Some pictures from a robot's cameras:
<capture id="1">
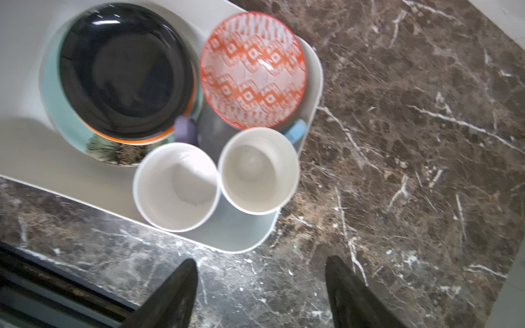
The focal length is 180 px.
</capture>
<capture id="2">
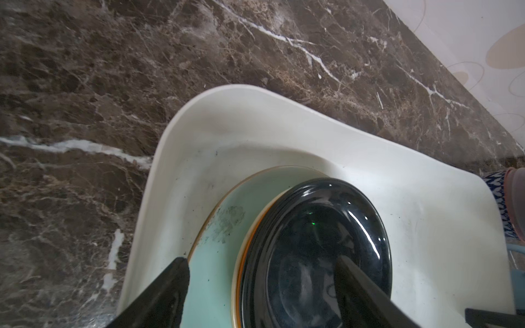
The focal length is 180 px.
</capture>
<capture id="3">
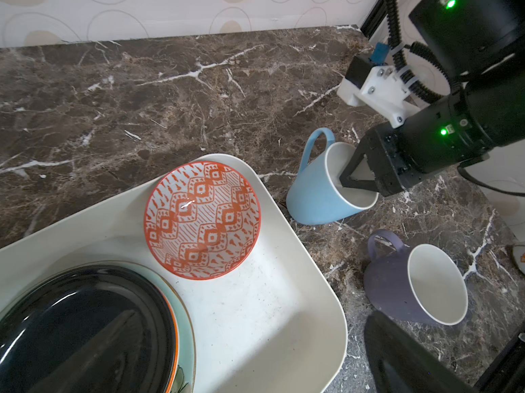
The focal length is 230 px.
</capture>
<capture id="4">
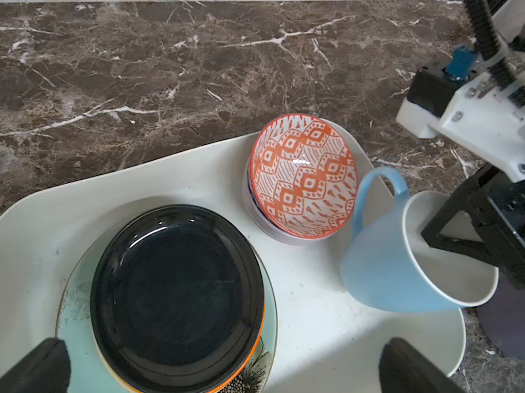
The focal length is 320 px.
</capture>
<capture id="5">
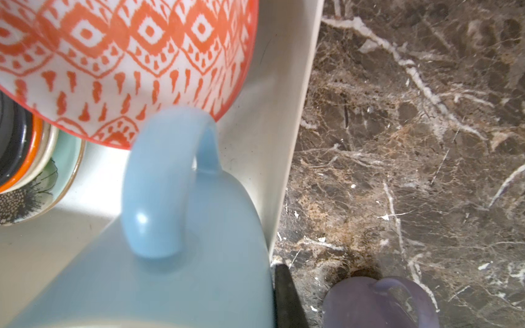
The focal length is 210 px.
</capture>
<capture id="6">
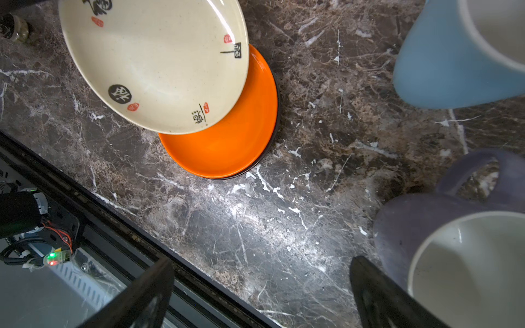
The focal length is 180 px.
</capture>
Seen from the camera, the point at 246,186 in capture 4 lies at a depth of 31 cm.
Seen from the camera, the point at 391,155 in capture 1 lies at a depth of 32 cm.
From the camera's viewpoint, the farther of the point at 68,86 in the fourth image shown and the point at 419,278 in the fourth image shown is the point at 68,86 in the fourth image shown.
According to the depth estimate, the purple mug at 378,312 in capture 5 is 18 cm from the camera.
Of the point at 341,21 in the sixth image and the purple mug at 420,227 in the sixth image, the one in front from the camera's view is the purple mug at 420,227 in the sixth image.
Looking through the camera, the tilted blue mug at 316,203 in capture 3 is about 29 cm away.
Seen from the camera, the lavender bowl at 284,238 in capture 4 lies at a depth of 31 cm.
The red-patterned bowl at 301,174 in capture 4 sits 36 cm from the camera.
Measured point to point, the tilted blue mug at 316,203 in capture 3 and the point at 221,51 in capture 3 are 36 cm apart.
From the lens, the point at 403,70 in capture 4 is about 56 cm away.
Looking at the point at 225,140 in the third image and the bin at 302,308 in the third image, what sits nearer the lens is the bin at 302,308 in the third image.
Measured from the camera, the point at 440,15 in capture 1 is 33 cm away.
